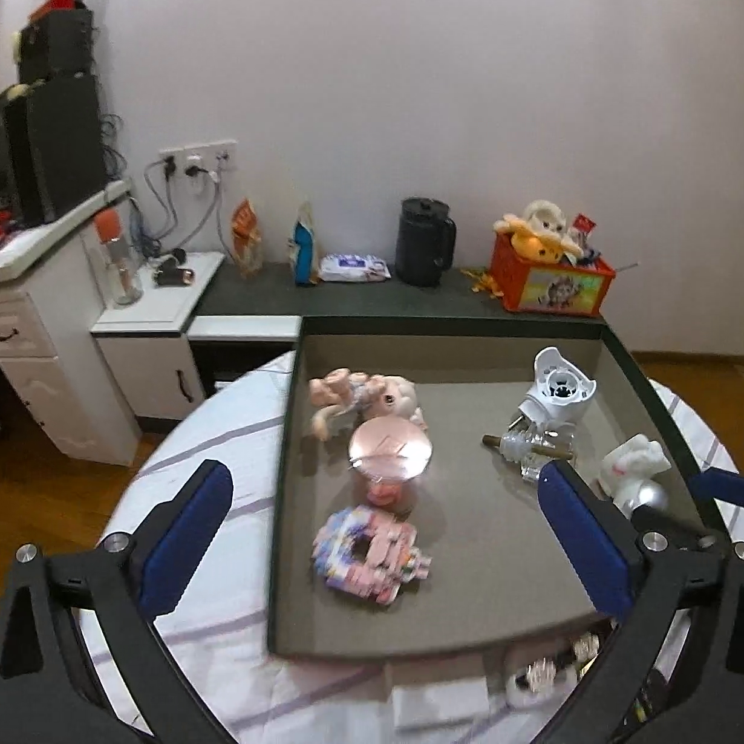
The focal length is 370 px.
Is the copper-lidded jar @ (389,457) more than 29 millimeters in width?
Yes.

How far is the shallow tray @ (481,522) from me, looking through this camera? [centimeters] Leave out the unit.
21.8

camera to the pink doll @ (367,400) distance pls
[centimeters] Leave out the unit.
23.5

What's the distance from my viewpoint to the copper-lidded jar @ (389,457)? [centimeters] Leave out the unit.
19.7

